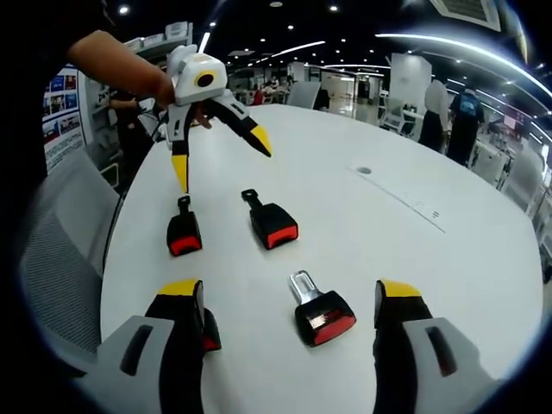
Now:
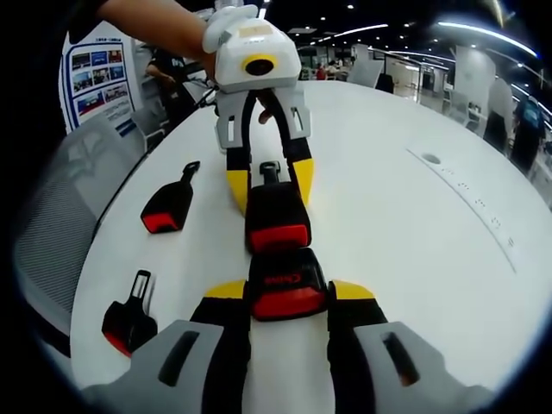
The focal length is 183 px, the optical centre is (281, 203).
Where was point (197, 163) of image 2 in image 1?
[188, 197]
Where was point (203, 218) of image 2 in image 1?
[215, 237]
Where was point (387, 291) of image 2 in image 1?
[347, 253]
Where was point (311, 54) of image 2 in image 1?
[249, 76]
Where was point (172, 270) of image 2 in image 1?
[207, 275]
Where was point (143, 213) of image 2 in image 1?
[169, 239]
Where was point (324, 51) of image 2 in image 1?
[261, 71]
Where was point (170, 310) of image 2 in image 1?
[219, 301]
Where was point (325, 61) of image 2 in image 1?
[261, 81]
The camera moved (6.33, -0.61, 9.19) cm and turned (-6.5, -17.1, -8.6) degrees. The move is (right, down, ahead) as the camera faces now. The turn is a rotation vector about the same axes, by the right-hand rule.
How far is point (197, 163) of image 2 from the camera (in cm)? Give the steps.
In image 1: (188, 197)
Lens distortion: too large to triangulate
Depth ≈ 28.1 cm
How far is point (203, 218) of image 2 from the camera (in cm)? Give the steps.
In image 1: (215, 237)
Lens distortion: small
With the camera's turn undone = (215, 237) rotated by (6.5, 17.1, 8.6) degrees = (270, 209)
Disparity in x = 270 - 203 = 67 px
Pixels from centre = 270 - 281 = -11 px
Depth = (focal length · move right - pixels from centre · move ahead) / disparity = (183 · 6.33 - (-11) · 9.19) / 67 = (1158.39 - (-101.09)) / 67 = 1259.48 / 67 = 18.8 cm
